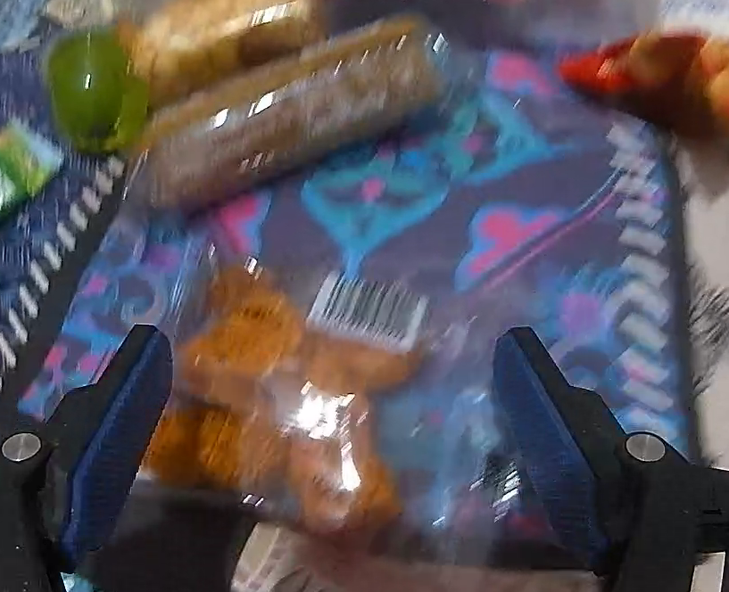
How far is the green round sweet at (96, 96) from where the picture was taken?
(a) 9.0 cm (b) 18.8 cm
(b) 18.8 cm

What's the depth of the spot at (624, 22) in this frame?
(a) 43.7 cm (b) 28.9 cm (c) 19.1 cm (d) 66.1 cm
(c) 19.1 cm

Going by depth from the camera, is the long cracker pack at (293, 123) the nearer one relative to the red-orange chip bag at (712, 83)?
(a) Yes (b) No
(b) No

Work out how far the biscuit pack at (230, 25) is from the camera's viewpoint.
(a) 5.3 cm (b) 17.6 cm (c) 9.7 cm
(b) 17.6 cm

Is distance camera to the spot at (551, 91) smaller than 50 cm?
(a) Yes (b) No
(a) Yes

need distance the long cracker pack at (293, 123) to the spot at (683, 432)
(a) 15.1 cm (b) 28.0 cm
(a) 15.1 cm

